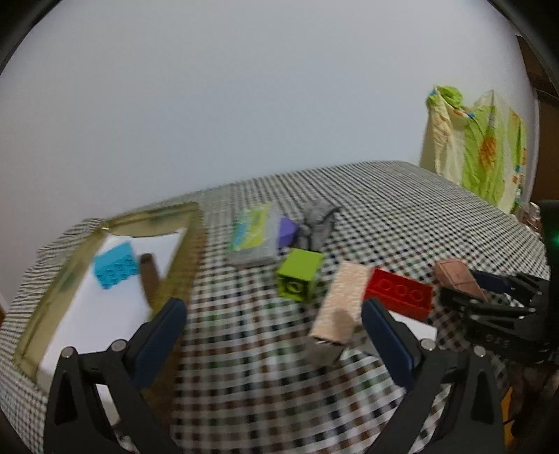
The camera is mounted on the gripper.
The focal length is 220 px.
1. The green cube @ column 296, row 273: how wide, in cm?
Somewhere near 3cm.
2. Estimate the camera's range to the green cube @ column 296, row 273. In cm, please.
Looks like 17cm.
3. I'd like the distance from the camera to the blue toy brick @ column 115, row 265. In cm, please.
Approximately 19cm.
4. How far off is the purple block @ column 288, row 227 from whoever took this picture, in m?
I'd estimate 0.24m.
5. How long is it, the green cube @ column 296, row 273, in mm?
43mm end to end.
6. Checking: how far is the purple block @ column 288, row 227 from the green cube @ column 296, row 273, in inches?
Estimated: 3in.
